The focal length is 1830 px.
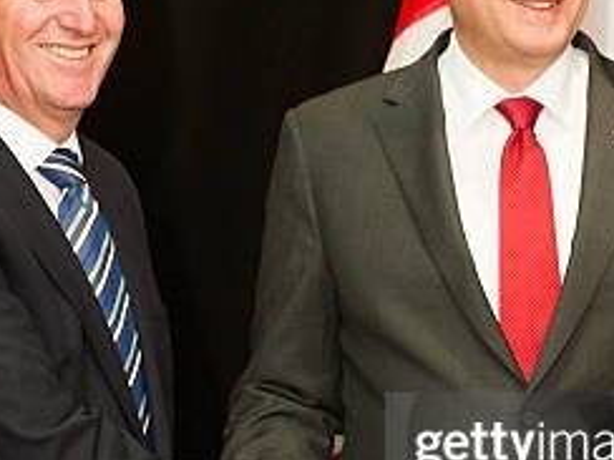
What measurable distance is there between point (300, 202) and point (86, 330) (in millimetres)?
350

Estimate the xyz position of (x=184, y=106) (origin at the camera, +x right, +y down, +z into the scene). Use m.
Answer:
(-0.23, -0.23, 3.42)

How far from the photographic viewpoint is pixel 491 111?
2.35 m

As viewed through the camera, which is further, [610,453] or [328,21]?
[328,21]

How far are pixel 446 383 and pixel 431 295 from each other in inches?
4.3

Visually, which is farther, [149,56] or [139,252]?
[149,56]

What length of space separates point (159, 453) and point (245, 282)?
119cm

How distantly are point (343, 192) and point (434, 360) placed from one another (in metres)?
0.26

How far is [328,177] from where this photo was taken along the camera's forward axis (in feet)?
7.74

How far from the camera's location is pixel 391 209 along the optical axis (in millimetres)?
2302

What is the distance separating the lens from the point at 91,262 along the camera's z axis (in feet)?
7.41

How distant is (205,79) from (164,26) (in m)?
0.12

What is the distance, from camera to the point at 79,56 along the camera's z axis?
2287 mm

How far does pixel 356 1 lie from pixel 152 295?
1.19 meters

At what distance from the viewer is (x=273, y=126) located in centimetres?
344

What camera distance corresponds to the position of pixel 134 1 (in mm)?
3394

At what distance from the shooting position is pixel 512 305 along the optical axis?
2.24 m

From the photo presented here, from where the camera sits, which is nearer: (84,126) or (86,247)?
(86,247)

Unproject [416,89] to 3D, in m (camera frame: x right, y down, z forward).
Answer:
(0.14, -0.18, 2.39)

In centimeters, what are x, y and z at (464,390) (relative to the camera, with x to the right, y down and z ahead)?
(19, 20, 222)

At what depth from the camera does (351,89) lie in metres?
2.45
